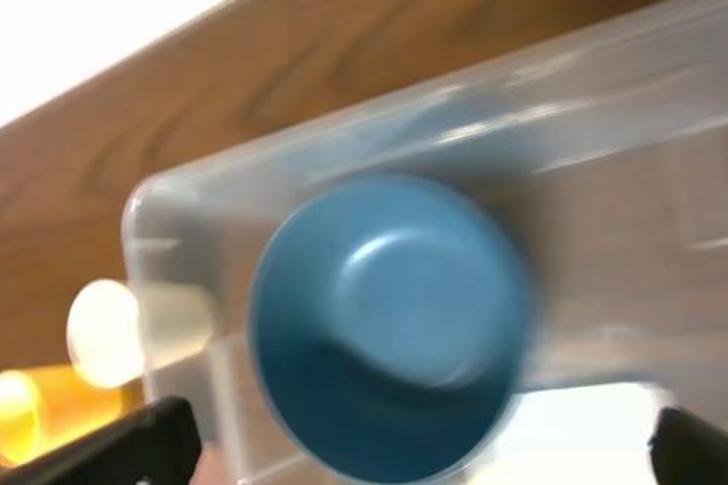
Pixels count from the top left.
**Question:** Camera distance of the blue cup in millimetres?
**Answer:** 320 millimeters

